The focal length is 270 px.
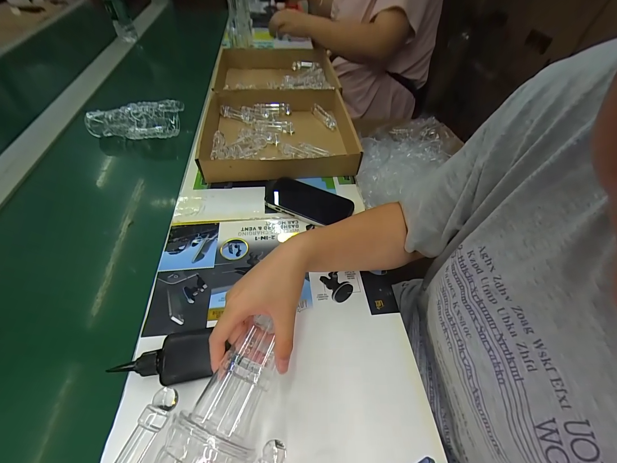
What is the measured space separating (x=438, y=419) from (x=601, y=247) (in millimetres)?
252

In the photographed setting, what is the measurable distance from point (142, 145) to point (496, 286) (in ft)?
2.355

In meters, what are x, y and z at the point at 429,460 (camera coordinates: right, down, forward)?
(0.122, 0.229, 0.271)

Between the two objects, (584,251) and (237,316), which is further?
(237,316)

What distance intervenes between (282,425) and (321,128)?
1.936 ft

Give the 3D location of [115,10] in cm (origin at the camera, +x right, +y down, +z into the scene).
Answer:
(-66.5, -75.9, 92.9)

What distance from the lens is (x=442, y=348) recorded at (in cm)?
29.0

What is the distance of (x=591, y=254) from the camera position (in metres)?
0.182

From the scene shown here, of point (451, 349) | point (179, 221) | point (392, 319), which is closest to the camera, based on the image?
point (451, 349)

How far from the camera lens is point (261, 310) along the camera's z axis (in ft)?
0.876

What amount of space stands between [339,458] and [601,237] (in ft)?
0.955

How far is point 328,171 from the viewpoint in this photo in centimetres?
52.3

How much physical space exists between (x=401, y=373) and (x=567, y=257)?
8.19 inches

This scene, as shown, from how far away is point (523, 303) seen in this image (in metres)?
0.226

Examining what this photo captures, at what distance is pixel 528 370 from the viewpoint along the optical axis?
220 millimetres

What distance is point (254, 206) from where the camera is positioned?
48.4 centimetres

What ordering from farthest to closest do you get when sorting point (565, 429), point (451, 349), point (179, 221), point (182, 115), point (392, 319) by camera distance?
point (182, 115), point (179, 221), point (392, 319), point (451, 349), point (565, 429)

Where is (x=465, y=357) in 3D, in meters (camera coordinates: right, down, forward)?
(0.151, 0.121, 0.260)

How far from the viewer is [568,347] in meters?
0.201

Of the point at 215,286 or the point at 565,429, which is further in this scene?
the point at 215,286

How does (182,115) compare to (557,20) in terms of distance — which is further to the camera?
(557,20)

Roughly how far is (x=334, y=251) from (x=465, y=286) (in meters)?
0.141

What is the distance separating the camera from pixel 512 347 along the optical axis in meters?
0.233
